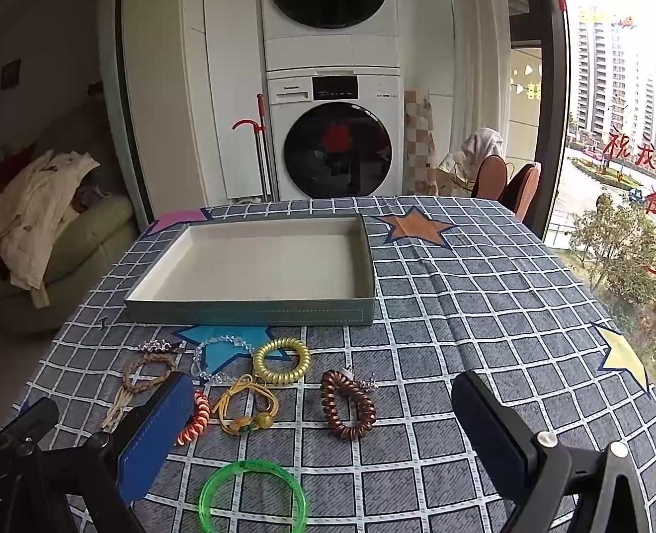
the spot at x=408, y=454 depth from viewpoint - 18.8 centimetres
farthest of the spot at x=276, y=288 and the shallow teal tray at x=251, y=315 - The spot at x=276, y=288
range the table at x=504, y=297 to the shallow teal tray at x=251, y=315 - 30.1 centimetres
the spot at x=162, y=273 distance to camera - 39.5 centimetres
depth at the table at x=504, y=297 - 33.5 centimetres
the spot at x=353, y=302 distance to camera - 29.2 centimetres
